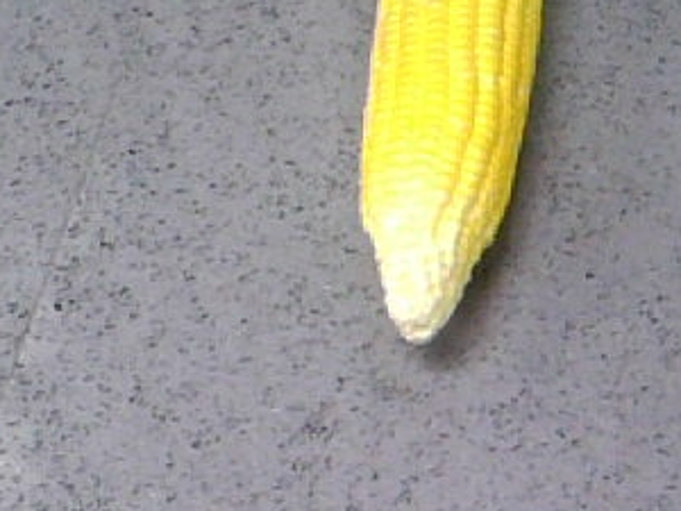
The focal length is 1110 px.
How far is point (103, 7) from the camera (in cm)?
38.0
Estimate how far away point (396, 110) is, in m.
0.30
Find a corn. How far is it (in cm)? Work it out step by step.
Position in the image: (455, 39)
Opposite edges: (368, 97), (526, 118)
Apparent size = sqrt((526 - 368)^2 + (118 - 97)^2) = 159 px
True size: about 4.5 cm
Distance from the camera = focal length * true size / apparent size = 1110 * 4.5 / 159 = 31.4 cm
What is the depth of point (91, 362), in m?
0.30
